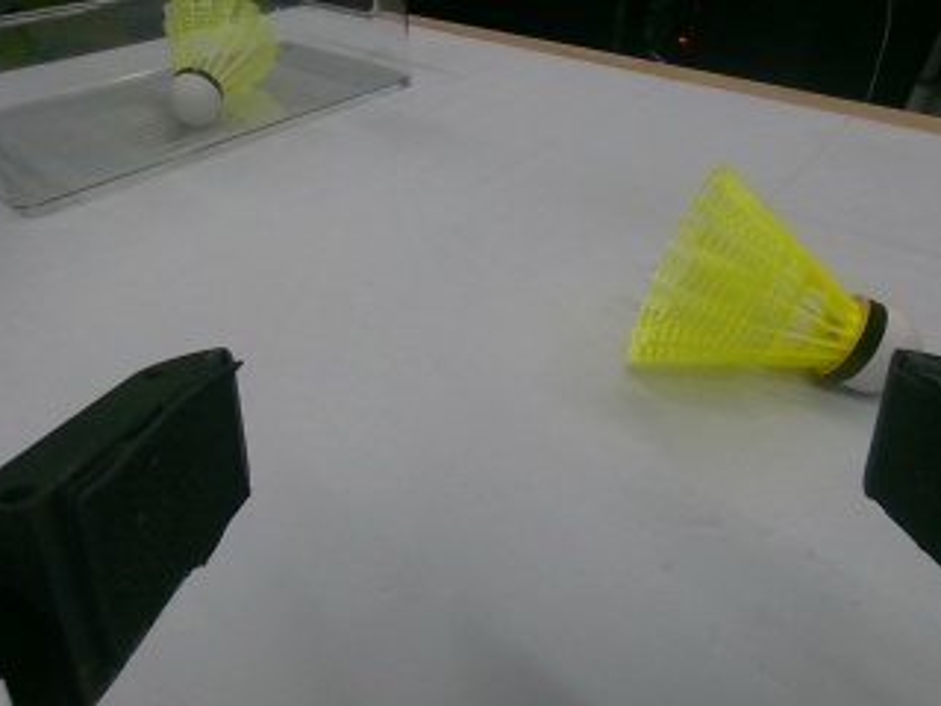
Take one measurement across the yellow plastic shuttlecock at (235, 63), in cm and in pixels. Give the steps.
True size ≈ 5.4 cm
Opposite edges: (174, 63), (272, 63)
Size in pixels = 272 - 174 = 98 px
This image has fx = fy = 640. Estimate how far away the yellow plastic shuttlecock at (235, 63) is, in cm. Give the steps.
Depth = focal length · true size / size in pixels = 640 · 5.4 / 98 = 35.3 cm
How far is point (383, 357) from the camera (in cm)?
20.8
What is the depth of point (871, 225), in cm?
28.1
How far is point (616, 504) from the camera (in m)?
0.165
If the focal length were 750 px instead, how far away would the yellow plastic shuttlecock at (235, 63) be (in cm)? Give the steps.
Depth = focal length · true size / size in pixels = 750 · 5.4 / 98 = 41.3 cm
